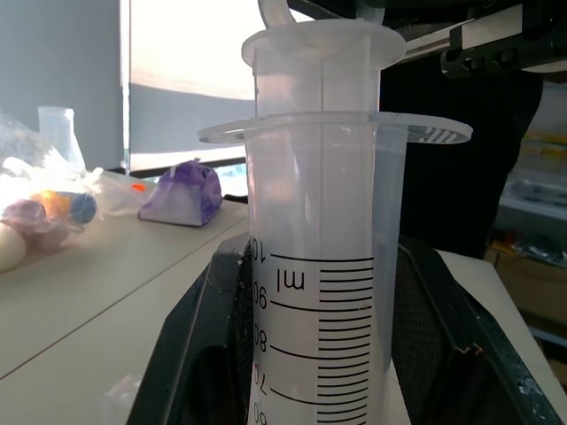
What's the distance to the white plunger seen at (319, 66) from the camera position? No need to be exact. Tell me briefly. The depth is 8 centimeters.
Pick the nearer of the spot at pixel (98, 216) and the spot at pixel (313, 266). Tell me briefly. Looks like the spot at pixel (313, 266).
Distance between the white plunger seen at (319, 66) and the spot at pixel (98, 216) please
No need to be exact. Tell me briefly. Roughly 51 centimeters in a straight line.
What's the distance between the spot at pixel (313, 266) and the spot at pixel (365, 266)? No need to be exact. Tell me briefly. Around 1 centimeter, point to point.
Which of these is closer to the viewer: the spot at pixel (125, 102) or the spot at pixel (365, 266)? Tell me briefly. Should be the spot at pixel (365, 266).
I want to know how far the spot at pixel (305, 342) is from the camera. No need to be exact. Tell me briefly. I'd estimate 8 centimeters.
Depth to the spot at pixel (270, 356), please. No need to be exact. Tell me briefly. Its depth is about 8 centimeters.
